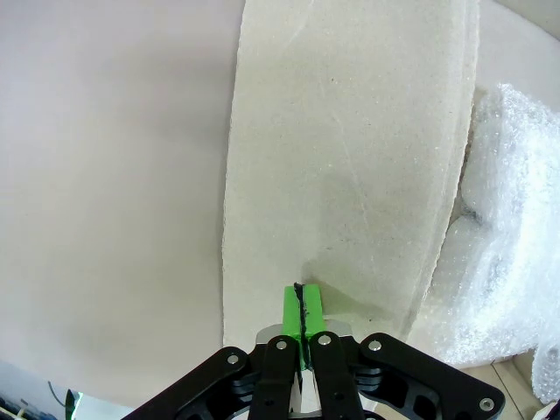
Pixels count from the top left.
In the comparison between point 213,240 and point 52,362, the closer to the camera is point 213,240.
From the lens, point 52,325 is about 243 mm away.
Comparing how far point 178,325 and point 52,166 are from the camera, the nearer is point 52,166.
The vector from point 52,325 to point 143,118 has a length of 227 mm.
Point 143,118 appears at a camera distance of 186 mm.
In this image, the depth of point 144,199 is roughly 204 mm.
